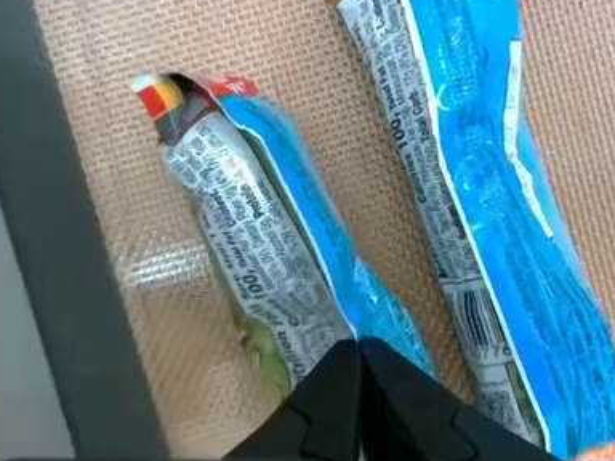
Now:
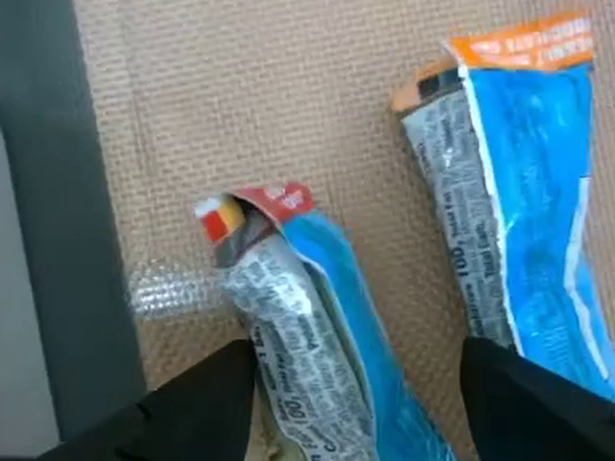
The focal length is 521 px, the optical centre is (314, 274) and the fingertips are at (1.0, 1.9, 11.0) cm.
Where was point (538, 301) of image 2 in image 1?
[474, 161]
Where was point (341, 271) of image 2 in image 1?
[281, 141]
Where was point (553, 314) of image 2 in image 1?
[490, 173]
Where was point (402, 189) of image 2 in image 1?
[346, 77]
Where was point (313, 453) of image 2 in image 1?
[279, 330]
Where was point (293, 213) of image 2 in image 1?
[233, 93]
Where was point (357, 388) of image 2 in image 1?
[308, 254]
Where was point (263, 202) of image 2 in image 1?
[201, 79]
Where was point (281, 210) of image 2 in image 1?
[219, 87]
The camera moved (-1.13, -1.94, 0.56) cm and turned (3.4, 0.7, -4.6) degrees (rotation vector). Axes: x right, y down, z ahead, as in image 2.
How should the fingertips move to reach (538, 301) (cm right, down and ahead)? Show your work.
Same point in image 1: (474, 161)
Lens distortion: small
With the camera's turn undone = (474, 161) rotated by (-3.4, -0.7, 4.6) degrees = (473, 206)
Parallax in y = 206 − 301 = -95 px
Pixels from centre = 206 − 274 = -68 px
Depth = (focal length × move down − pixels from centre × move ahead) ÷ parallax = (521 × (-1.94) − (-68) × 0.56) ÷ (-95) = (-1010.74 − (-38.08)) ÷ (-95) = -972.66 ÷ (-95) = 10.2 cm
Right of the camera = (x − centre x) × depth ÷ focal length = (538 − 314) × 10.2 ÷ 521 = 4.4 cm
Down from the camera = (y − centre y) × depth ÷ focal length = (301 − 274) × 10.2 ÷ 521 = 0.5 cm
Offset = (right, down, depth) − fingertips = (4.4, 0.5, 10.2) − (1.0, 1.9, 11.0) = (3.4, -1.4, -0.8) cm
Between the fingers? maybe
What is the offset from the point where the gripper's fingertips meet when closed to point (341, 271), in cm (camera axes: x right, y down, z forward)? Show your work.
Same point in image 1: (281, 141)
Lens distortion: small
With the camera's turn undone = (281, 141) rotated by (-3.4, -0.7, 4.6) degrees = (285, 171)
Parallax in y = 171 − 271 = -100 px
Pixels from centre = 171 − 274 = -103 px
Depth = (focal length × move down − pixels from centre × move ahead) ÷ parallax = (521 × (-1.94) − (-103) × 0.56) ÷ (-100) = (-1010.74 − (-57.68)) ÷ (-100) = -953.06 ÷ (-100) = 9.5 cm
Right of the camera = (x − centre x) × depth ÷ focal length = (341 − 314) × 9.5 ÷ 521 = 0.5 cm
Down from the camera = (y − centre y) × depth ÷ focal length = (271 − 274) × 9.5 ÷ 521 = -0.1 cm
Offset = (right, down, depth) − fingertips = (0.5, -0.1, 9.5) − (1.0, 1.9, 11.0) = (-0.5, -2.0, -1.5) cm
Between the fingers? no
